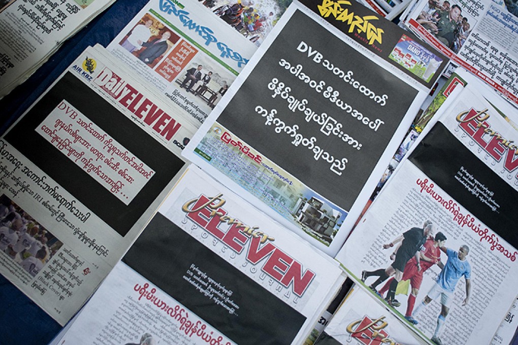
- distance from camera to the spot at (100, 84) (centimetres): 68.2
- the red eleven lettering at (248, 238) range from camera (centimetres): 63.3
- the spot at (496, 269) / the red eleven lettering at (248, 238) distance (centimetres): 36.4
- direct distance the spot at (91, 91)–the spot at (234, 143) (centimetres): 22.5
- the spot at (496, 269) depth (centimetres): 66.8
- camera-to-spot at (234, 143) distance (centimetres): 66.3
- the spot at (91, 91) camera distance (centimetres): 68.0
